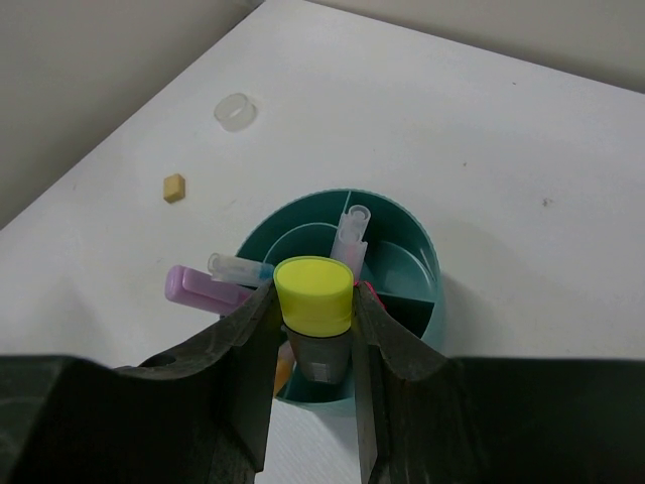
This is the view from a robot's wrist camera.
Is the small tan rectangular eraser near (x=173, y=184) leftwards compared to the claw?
Yes
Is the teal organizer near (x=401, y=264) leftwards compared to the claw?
No
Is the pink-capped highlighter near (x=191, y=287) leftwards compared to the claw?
Yes
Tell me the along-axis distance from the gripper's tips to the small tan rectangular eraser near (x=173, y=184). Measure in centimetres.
28.2 centimetres
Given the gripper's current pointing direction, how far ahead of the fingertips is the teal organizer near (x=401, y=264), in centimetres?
10.9 centimetres
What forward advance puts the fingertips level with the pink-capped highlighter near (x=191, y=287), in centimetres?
4.8 centimetres
